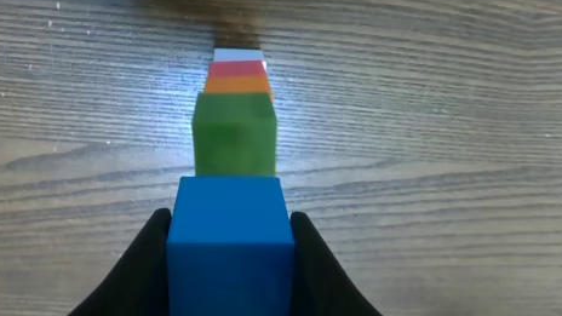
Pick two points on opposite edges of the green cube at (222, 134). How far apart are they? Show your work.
Actual span: about 2.5 cm
Edge pixels: (193, 134), (275, 134)
Span in pixels = 275 - 193 = 82 px
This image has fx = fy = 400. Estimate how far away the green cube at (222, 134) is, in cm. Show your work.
Distance = focal length * actual span / span in pixels = 400 * 2.5 / 82 = 12.2 cm
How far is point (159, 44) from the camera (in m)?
0.21
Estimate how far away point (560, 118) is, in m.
0.23
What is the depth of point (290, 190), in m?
0.25
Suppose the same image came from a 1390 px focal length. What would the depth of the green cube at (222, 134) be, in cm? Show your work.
Distance = focal length * actual span / span in pixels = 1390 * 2.5 / 82 = 42.4 cm
